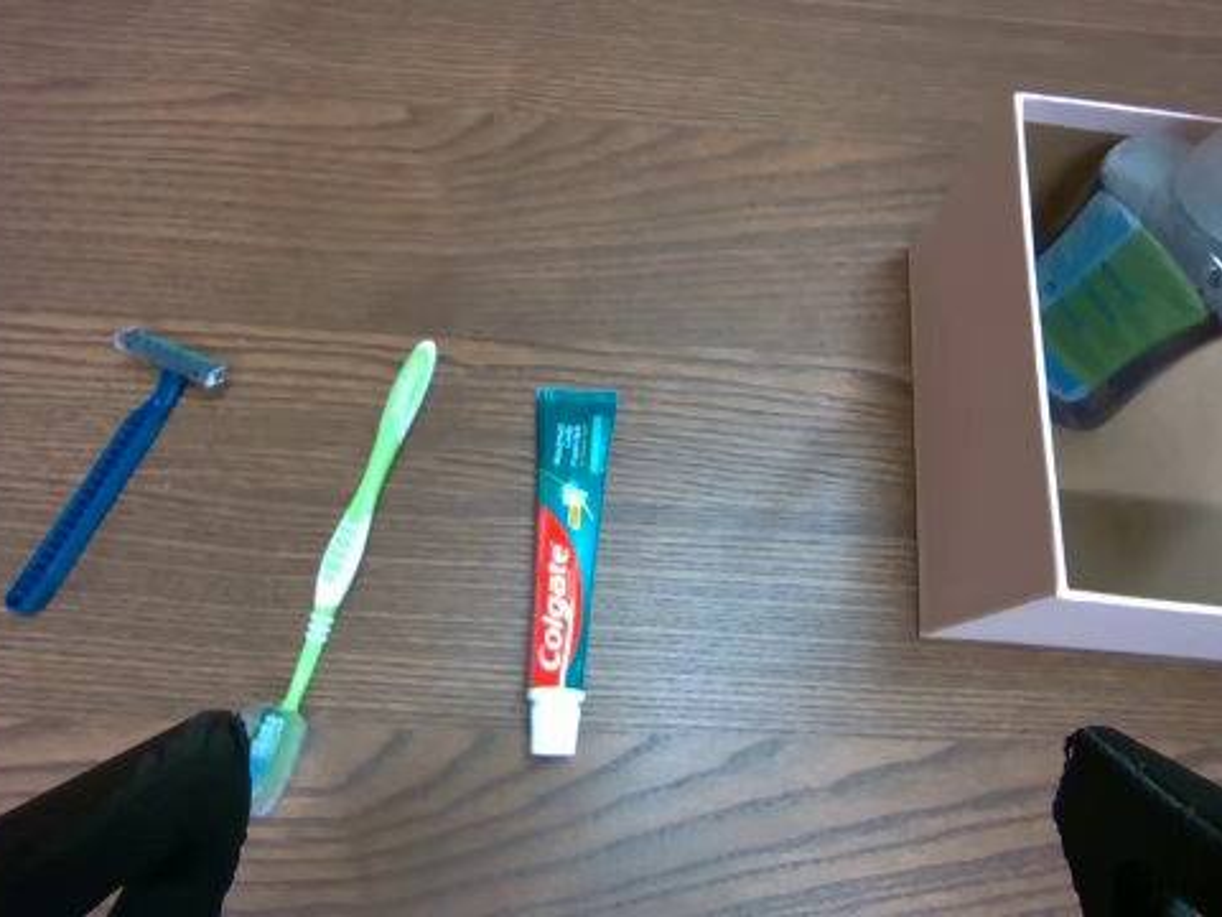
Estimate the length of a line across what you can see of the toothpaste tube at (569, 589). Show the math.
Actual size ≈ 14.3 cm
Endpoints: (564, 756), (577, 392)
Apparent size = √((577 - 564)² + (756 - 392)²) = 364 px
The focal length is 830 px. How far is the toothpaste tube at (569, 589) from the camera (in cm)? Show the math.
Depth = focal length · actual size / apparent size = 830 · 14.3 / 364 = 32.6 cm
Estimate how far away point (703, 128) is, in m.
0.41
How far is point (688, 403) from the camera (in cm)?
35.8
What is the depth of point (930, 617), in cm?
32.7
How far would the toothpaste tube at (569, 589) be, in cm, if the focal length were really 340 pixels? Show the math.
Depth = focal length · actual size / apparent size = 340 · 14.3 / 364 = 13.4 cm
